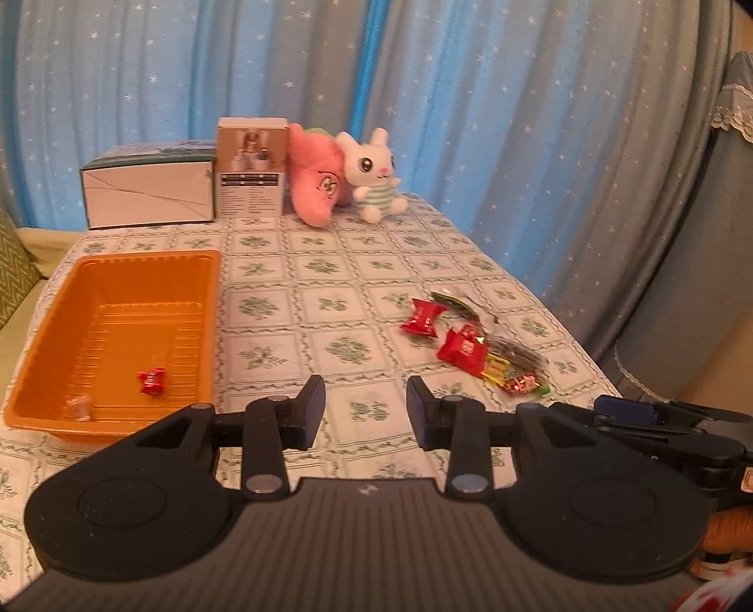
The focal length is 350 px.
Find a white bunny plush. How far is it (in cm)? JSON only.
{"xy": [370, 168], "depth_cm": 65.7}
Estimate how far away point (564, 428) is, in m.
0.076
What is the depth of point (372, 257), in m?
0.600
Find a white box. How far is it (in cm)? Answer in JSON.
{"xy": [145, 183], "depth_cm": 52.8}
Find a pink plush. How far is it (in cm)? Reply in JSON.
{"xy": [315, 156], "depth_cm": 65.1}
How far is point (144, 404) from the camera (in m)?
0.297
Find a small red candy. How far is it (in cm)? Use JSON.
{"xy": [427, 311], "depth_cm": 46.4}
